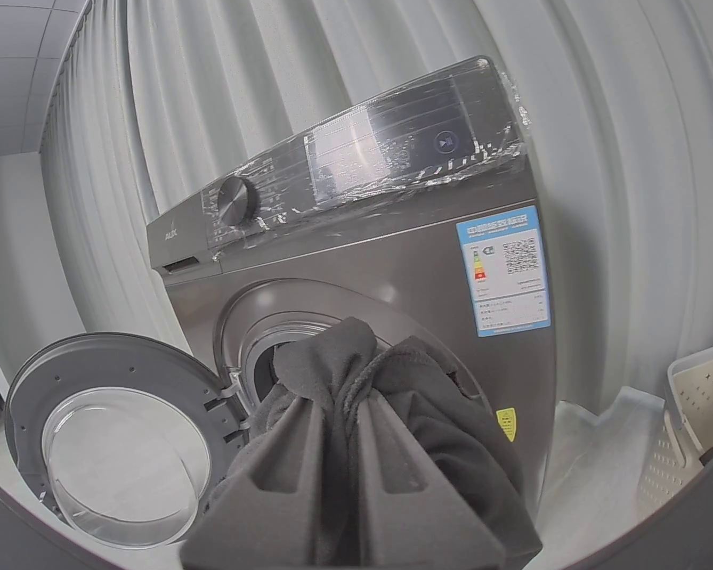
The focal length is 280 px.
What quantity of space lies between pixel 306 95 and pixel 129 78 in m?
1.106

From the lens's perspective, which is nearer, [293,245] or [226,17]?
[293,245]

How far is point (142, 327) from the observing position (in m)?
1.513

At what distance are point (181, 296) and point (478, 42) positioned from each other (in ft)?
2.654

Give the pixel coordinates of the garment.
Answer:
(354, 366)

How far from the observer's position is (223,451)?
1.462ft

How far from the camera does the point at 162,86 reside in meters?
0.766

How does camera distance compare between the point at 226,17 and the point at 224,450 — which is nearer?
the point at 224,450

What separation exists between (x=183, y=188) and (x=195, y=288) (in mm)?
774

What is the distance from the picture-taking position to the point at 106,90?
951mm

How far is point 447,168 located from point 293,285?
0.711 ft

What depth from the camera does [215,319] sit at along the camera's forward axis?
1.373 feet

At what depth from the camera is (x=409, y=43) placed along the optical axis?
527 mm

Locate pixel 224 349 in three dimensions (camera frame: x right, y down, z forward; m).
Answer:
(-0.227, 0.117, 0.452)

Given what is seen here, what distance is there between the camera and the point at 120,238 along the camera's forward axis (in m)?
1.297

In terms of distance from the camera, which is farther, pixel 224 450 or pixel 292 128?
pixel 292 128

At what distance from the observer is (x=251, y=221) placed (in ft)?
0.978

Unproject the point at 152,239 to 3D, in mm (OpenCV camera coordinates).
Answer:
(-371, -73, 424)
